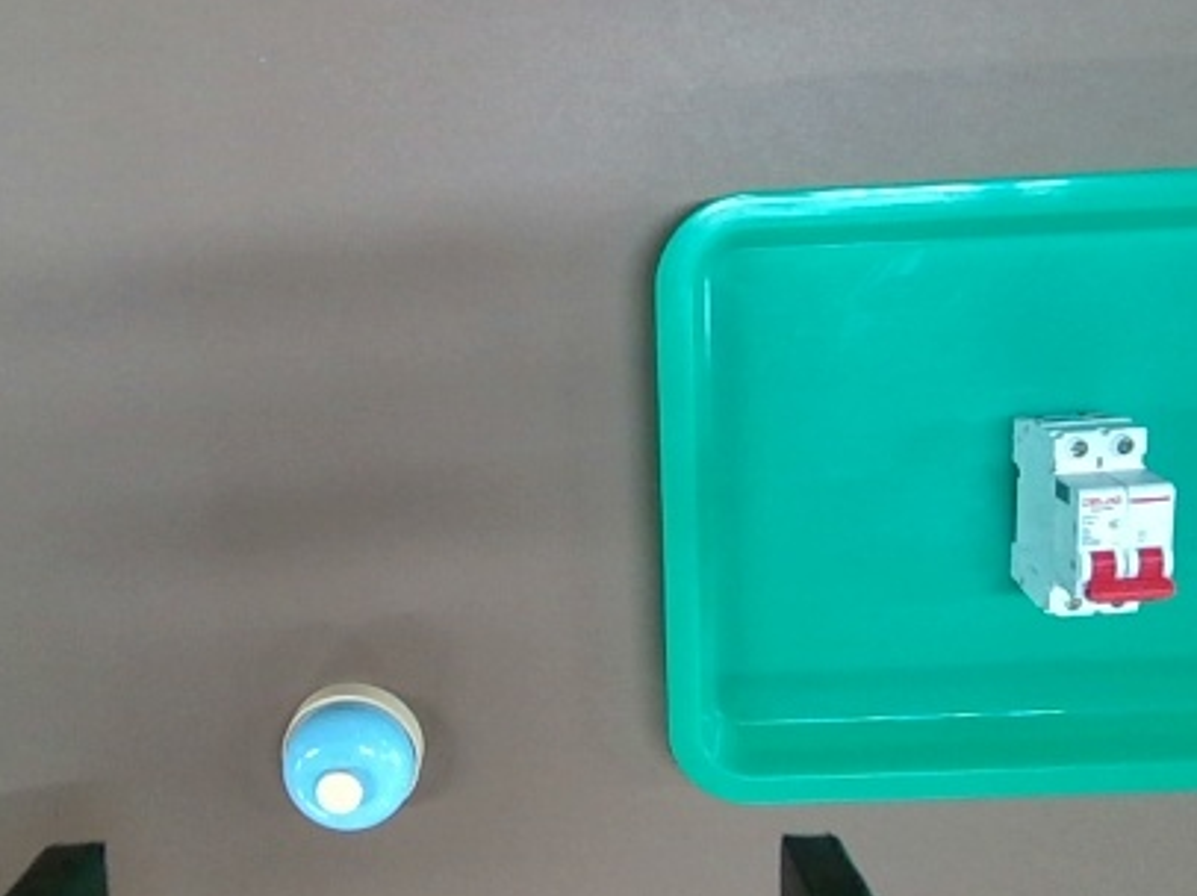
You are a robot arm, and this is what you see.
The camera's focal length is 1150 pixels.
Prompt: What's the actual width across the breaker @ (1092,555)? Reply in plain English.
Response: 6.0 centimeters

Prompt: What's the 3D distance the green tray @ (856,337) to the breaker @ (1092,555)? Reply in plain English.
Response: Best guess: 12.5 centimeters.

